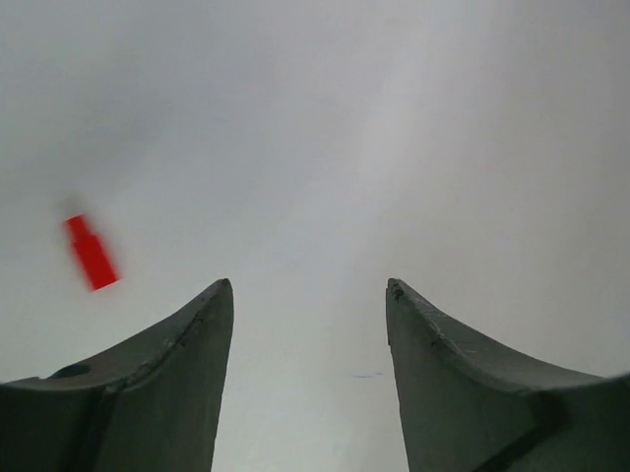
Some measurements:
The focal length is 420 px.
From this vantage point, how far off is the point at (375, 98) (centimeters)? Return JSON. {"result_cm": 28.3}
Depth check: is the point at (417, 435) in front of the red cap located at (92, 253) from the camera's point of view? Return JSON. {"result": true}
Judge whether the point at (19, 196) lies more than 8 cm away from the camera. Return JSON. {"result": true}
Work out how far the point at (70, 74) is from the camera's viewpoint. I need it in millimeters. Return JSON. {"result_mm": 196}
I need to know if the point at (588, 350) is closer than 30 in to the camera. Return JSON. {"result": true}
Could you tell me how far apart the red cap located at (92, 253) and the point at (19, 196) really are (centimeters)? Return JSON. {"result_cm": 3.9}
